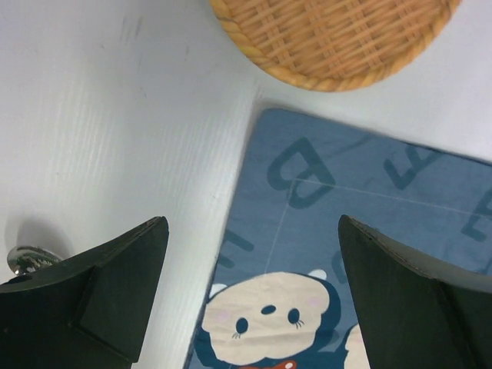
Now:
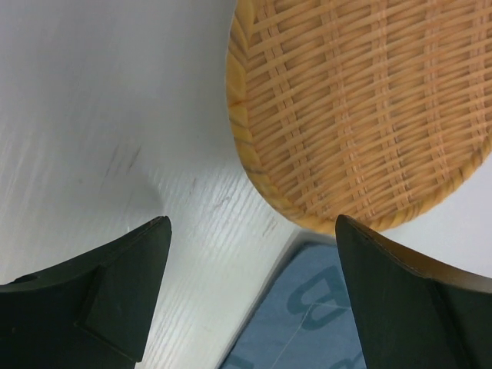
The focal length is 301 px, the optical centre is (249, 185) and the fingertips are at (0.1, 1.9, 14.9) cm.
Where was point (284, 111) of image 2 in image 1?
out of view
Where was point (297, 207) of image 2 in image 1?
[269, 59]
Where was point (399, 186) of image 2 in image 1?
[369, 46]
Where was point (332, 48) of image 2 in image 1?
out of view
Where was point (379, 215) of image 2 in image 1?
[351, 74]
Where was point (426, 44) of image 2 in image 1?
out of view
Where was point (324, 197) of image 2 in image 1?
[295, 54]
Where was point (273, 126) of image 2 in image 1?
out of view
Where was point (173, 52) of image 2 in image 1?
out of view
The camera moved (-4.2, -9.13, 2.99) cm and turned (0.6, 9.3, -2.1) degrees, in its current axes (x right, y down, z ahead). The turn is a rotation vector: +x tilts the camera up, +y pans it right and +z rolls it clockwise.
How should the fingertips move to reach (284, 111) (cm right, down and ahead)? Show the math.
Match in image 1: out of view, so can't triangulate
Depth by eye ≈ 14.5 cm
Right of the camera = (x − centre x) × depth / focal length = (284 − 249) × 14.5 / 301 = 1.7 cm
Down from the camera = (y − centre y) × depth / focal length = (111 − 185) × 14.5 / 301 = -3.6 cm
Offset = (right, down, depth) − fingertips = (1.7, -3.6, 14.5) − (0.1, 1.9, 14.9) = (1.6, -5.5, -0.4) cm
Would closing now pinch that exact spot? no
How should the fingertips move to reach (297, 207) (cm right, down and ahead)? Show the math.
Match in image 1: (269, 59)
Lens distortion: small
Corrected for the turn = (269, 59) rotated by (-0.6, -9.3, 2.1) degrees = (225, 62)
Shift in y = 62 − 207 = -145 px
Pixels from centre = 62 − 185 = -123 px
Depth = (focal length × move down − pixels from centre × move ahead) / shift = (301 × (-9.13) − (-123) × 2.99) / (-145) = (-2748.13 − (-367.77)) / (-145) = -2380.36 / (-145) = 16.4 cm
Right of the camera = (x − centre x) × depth / focal length = (297 − 249) × 16.4 / 301 = 2.6 cm
Down from the camera = (y − centre y) × depth / focal length = (207 − 185) × 16.4 / 301 = 1.2 cm
Offset = (right, down, depth) − fingertips = (2.6, 1.2, 16.4) − (0.1, 1.9, 14.9) = (2.5, -0.7, 1.5) cm
Would closing now pinch that exact spot? maybe
